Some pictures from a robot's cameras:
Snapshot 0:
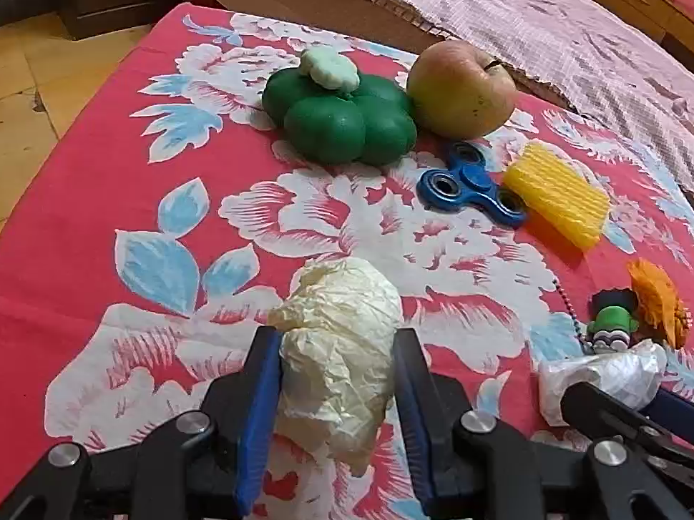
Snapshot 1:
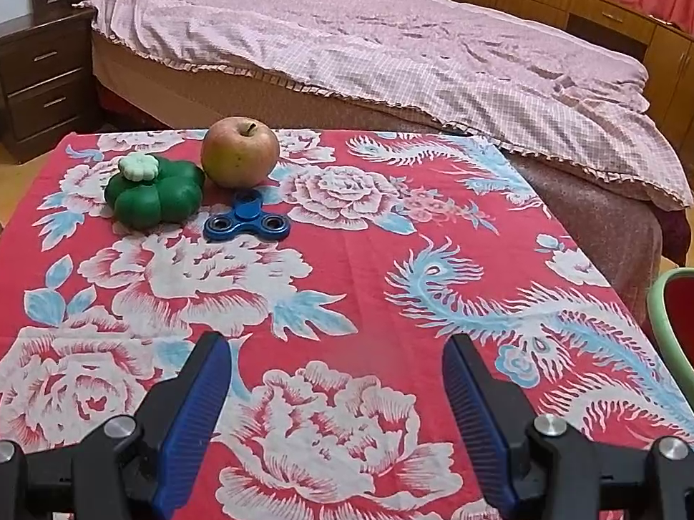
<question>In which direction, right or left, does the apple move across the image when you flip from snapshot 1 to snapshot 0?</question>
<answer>right</answer>
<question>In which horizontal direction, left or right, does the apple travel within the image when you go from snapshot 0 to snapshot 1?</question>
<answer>left</answer>
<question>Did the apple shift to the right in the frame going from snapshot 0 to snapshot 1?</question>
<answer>no</answer>
